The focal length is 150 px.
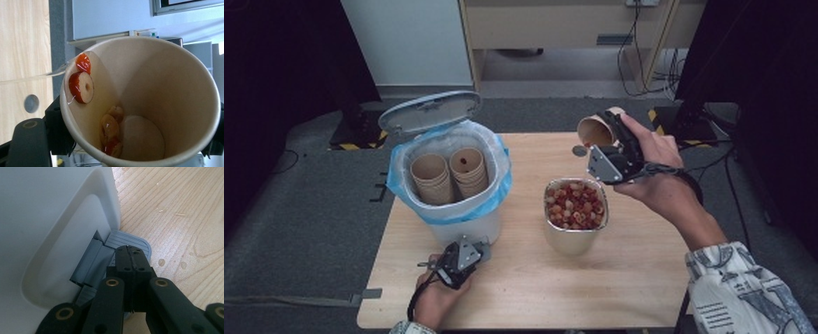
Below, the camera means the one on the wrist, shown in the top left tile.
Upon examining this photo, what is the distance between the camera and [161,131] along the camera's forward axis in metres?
0.135

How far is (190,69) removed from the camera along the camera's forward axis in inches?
3.29

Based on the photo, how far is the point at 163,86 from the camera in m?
0.111

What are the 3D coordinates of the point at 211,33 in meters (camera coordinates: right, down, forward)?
(1.052, -0.537, 1.563)

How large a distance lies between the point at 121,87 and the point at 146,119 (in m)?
0.048

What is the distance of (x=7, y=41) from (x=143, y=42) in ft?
1.221

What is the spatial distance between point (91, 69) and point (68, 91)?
2.3 cm

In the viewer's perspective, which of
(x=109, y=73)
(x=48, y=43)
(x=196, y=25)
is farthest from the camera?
(x=196, y=25)

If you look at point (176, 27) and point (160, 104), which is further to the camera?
point (176, 27)

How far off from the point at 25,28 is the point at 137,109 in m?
0.393

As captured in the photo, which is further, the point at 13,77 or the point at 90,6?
the point at 90,6

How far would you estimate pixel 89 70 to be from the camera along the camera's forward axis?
92 millimetres

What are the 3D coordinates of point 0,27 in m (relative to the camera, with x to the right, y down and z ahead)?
(-0.242, -0.123, 0.341)

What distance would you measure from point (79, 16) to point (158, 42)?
1.687 metres

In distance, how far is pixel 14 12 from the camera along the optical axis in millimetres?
374

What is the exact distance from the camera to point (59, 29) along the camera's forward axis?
151.0 cm

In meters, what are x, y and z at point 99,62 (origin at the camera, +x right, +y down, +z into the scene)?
(-0.008, -0.013, 0.096)

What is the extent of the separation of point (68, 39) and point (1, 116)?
4.665 ft

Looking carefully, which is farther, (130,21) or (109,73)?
(130,21)

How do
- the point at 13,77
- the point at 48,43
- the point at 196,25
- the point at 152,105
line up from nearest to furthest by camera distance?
1. the point at 152,105
2. the point at 13,77
3. the point at 48,43
4. the point at 196,25

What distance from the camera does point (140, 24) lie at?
1.414 meters

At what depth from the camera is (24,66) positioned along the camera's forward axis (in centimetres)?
39.2

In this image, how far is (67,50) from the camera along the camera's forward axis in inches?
64.07
